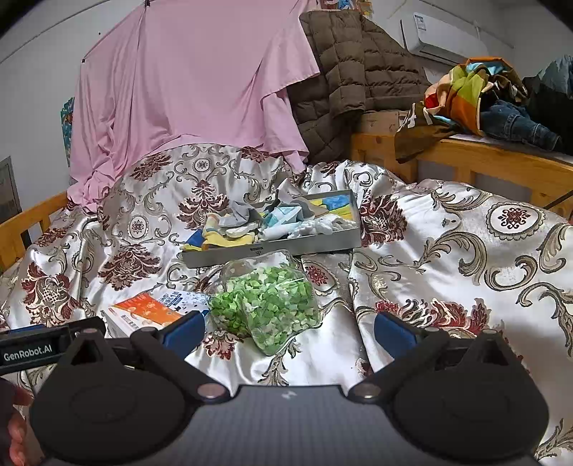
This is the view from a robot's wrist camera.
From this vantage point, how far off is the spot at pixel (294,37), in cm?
It's about 75.1 cm away.
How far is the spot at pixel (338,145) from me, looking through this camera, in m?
I'd estimate 0.842 m.
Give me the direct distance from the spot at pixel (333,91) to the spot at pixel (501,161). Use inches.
I get 23.1 in.
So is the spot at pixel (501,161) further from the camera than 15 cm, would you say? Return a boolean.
True
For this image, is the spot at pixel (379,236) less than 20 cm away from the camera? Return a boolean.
False
